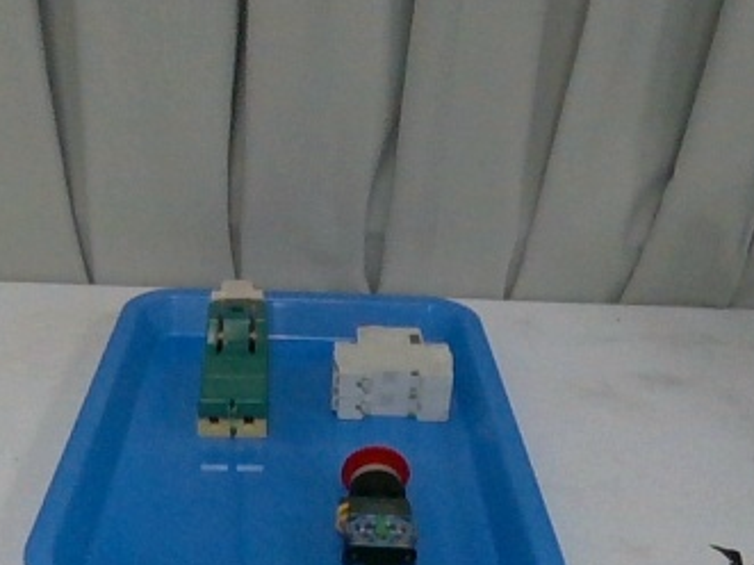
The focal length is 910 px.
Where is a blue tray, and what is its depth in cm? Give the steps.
Location: (165, 518)
Opposite edges: (66, 446), (528, 462)
Size in the image = sqrt((528 - 66)**2 + (462 - 446)**2) = 462 px
True size ~ 25.9 cm
Depth = focal length * true size / size in the image = 910 * 25.9 / 462 = 51.0 cm
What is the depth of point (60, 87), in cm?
66.6
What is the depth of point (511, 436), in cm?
53.0
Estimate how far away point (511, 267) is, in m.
0.74
